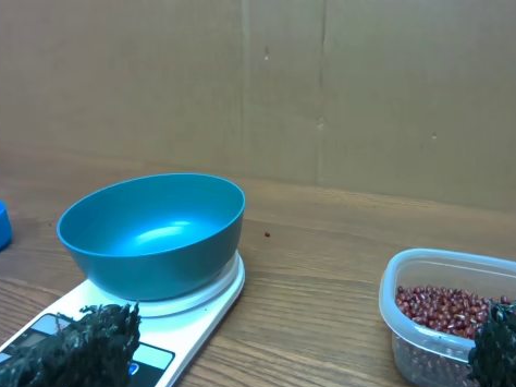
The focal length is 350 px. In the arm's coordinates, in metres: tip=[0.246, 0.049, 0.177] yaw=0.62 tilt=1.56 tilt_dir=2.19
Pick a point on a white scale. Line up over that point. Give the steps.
White scale: at (180, 321)
Spot straight below the gripper: below the image
Gap right in the image ≈ -0.111 m
Gap up in the image ≈ 0.163 m
Image right, in the arm's axes = (cos(yaw), sin(yaw)) = (cos(0.62), sin(0.62)) = (0.814, 0.581)
Image up, in the arm's axes = (-sin(yaw), cos(yaw)) = (-0.581, 0.814)
Move = gap right * image right + gap up * image up = -0.111 * (0.814, 0.581) + 0.163 * (-0.581, 0.814) = (-0.185, 0.068) m
Goal = tip + move = (0.246, 0.049) + (-0.185, 0.068) = (0.061, 0.117) m
Length of the move = sqrt((-0.185)^2 + 0.068^2) = 0.197 m
Lined up already (within 0.02 m)? 0.197 >= 0.02, so no
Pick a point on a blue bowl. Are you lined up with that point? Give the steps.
Blue bowl: at (148, 232)
Spot straight below the gripper: below the image
Gap right in the image ≈ -0.181 m
Gap up in the image ≈ 0.269 m
Image right, in the arm's axes = (cos(yaw), sin(yaw)) = (cos(0.62), sin(0.62)) = (0.814, 0.581)
Image up, in the arm's axes = (-sin(yaw), cos(yaw)) = (-0.581, 0.814)
Move = gap right * image right + gap up * image up = -0.181 * (0.814, 0.581) + 0.269 * (-0.581, 0.814) = (-0.304, 0.114) m
Goal = tip + move = (0.246, 0.049) + (-0.304, 0.114) = (-0.058, 0.163) m
Length of the move = sqrt((-0.304)^2 + 0.114^2) = 0.325 m
Lined up (within 0.02 m)? 0.325 >= 0.02, so no
